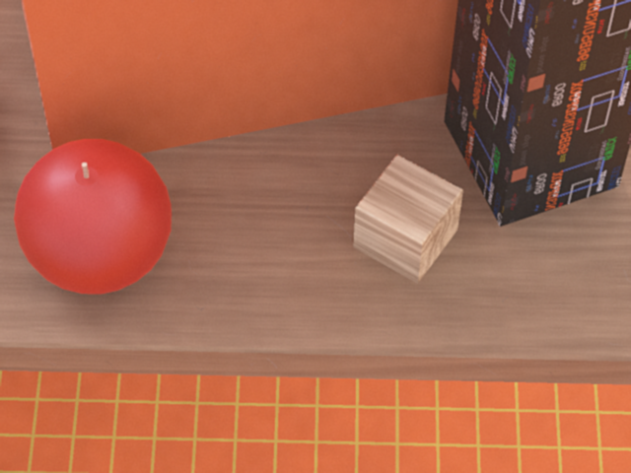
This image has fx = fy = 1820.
lens-to-cube at (407, 218) distance: 93.1 centimeters
the spot at (153, 62) depth value: 93.6 centimeters
distance from the cube at (407, 218) to the spot at (176, 160): 14.4 centimeters
the spot at (388, 279) camera range: 95.9 centimeters
the spot at (324, 19) z distance from camera: 94.1 centimeters
